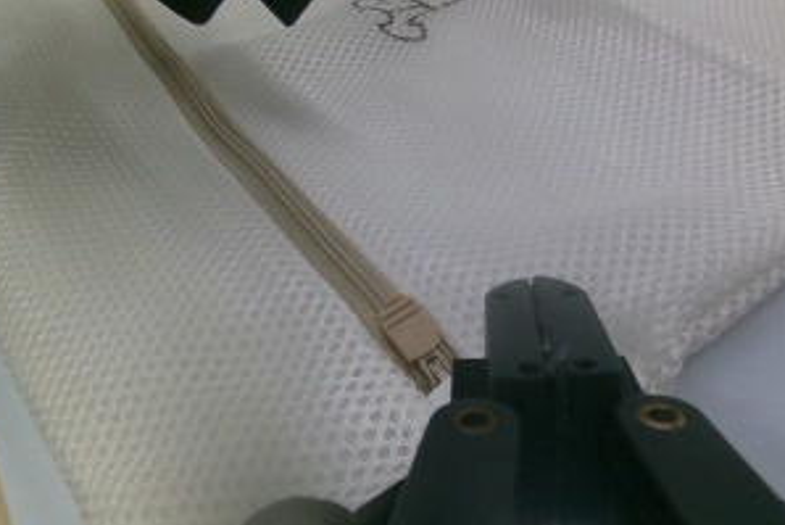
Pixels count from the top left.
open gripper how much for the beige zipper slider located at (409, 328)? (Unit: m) 0.010 m
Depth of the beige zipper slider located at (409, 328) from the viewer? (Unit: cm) 12.5 cm
